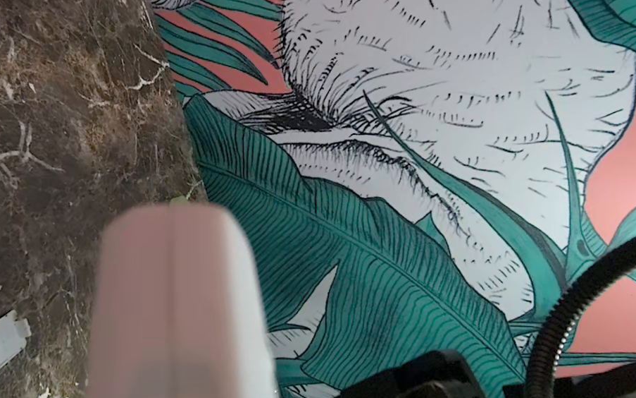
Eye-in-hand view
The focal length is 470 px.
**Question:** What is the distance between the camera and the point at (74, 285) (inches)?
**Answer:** 13.8 in.

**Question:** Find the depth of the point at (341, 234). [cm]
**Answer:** 80.7 cm.

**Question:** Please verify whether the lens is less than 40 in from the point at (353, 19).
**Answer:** Yes.

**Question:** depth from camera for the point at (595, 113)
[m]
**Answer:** 0.755 m.

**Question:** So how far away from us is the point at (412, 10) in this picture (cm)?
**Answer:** 73.6 cm.

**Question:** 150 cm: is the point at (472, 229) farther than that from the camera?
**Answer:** No.

